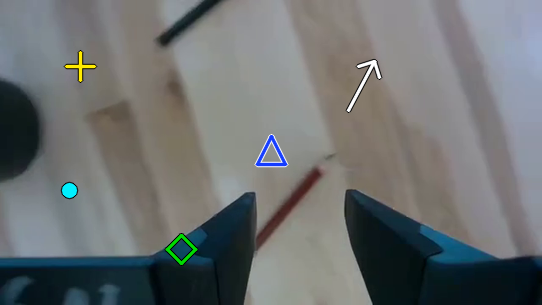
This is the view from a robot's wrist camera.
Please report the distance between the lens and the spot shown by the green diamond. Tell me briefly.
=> Close to 6.2 cm.
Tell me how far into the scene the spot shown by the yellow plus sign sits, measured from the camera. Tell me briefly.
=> 21.8 cm, roughly.
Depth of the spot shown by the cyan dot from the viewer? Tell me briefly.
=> 21.8 cm or so.
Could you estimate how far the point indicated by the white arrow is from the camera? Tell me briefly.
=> Approximately 19.2 cm.
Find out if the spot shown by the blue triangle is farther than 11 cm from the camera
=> Yes.
